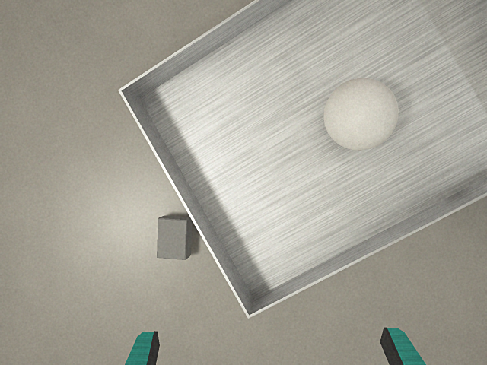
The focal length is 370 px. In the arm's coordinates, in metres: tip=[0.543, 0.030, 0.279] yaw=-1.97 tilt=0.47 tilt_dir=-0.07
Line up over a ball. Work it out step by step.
Ball: at (361, 114)
Where the gripper would land: (286, 215)
Error right in the picture ≈ 0.054 m
Error up in the picture ≈ 0.083 m
Picture right, in the arm's axes = (cos(yaw), sin(yaw)) = (cos(-1.97), sin(-1.97)) = (-0.389, -0.921)
Picture up, in the arm's axes = (-sin(yaw), cos(yaw)) = (0.921, -0.389)
Move = error right × picture right + error up × picture up = 0.054 × (-0.389, -0.921) + 0.083 × (0.921, -0.389) = (0.055, -0.082) m
New position = tip + move = (0.543, 0.030) + (0.055, -0.082) = (0.598, -0.052) m
Length of the move = √(0.055² + (-0.082)²) = 0.099 m
Already lined up (within 0.02 m)? 0.099 ≥ 0.02, so no
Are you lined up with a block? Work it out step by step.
Block: at (174, 237)
Where the gripper would land: (286, 215)
Error right in the picture ≈ -0.100 m
Error up in the picture ≈ -0.020 m
Picture right, in the arm's axes = (cos(yaw), sin(yaw)) = (cos(-1.97), sin(-1.97)) = (-0.389, -0.921)
Picture up, in the arm's axes = (-sin(yaw), cos(yaw)) = (0.921, -0.389)
Move = error right × picture right + error up × picture up = -0.100 × (-0.389, -0.921) + (-0.020) × (0.921, -0.389) = (0.020, 0.100) m
New position = tip + move = (0.543, 0.030) + (0.020, 0.100) = (0.563, 0.130) m
Length of the move = √(0.020² + 0.100²) = 0.102 m
Lined up (within 0.02 m)? 0.102 ≥ 0.02, so no
